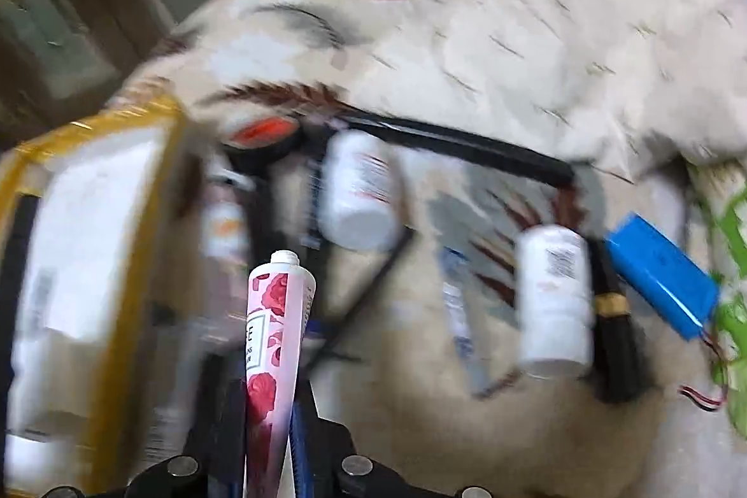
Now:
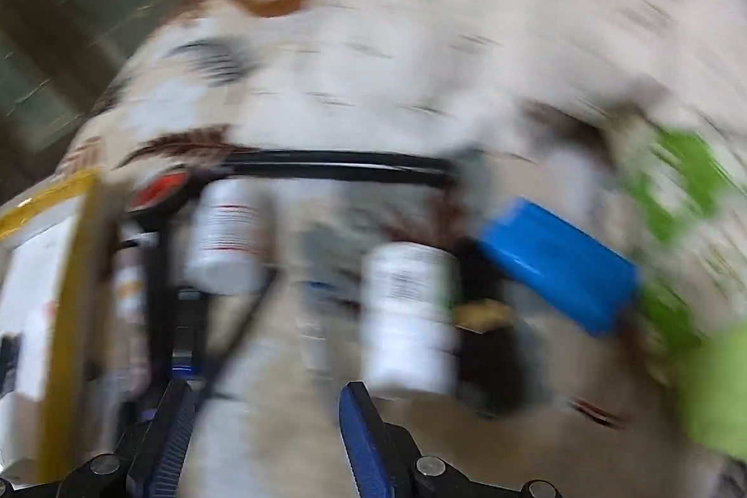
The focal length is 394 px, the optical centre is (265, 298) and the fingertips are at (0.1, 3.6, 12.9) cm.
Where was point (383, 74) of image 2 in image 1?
[517, 73]
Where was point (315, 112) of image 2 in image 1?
[444, 91]
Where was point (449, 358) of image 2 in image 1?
[593, 340]
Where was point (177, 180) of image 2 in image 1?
[286, 126]
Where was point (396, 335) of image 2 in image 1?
[557, 311]
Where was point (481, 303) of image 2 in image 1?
[611, 296]
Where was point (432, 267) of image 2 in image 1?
[583, 253]
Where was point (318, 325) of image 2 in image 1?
[459, 294]
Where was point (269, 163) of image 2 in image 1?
[395, 128]
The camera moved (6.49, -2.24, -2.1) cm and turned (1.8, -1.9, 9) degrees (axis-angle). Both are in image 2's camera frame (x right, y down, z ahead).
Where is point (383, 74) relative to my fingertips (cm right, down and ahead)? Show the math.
In image 1: (517, 73)
Lens distortion: too large to triangulate
Depth by eye ≈ 17.8 cm
Right of the camera ≈ 6.3 cm
Down from the camera ≈ -11.9 cm
Offset = (right, down, depth) - fingertips = (6.3, -11.9, 17.8) - (0.1, 3.6, 12.9) = (6.2, -15.5, 4.9) cm
Between the fingers? no
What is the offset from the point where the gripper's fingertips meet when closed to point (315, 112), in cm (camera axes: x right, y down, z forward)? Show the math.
In image 1: (444, 91)
Lens distortion: too large to triangulate
Depth by eye ≈ 21.3 cm
Right of the camera ≈ 3.0 cm
Down from the camera ≈ -11.0 cm
Offset = (right, down, depth) - fingertips = (3.0, -11.0, 21.3) - (0.1, 3.6, 12.9) = (2.9, -14.6, 8.4) cm
Between the fingers? no
